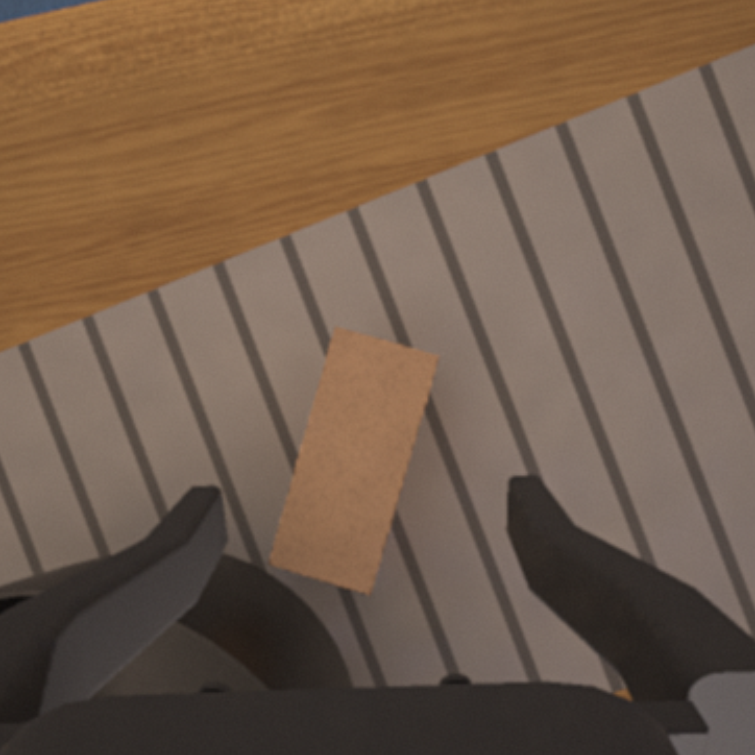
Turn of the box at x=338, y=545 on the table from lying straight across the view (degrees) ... 74
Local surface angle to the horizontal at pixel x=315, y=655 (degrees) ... 82
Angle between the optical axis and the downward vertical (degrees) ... 5
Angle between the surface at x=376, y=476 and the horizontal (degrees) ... 0
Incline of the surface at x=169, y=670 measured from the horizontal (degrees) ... 0
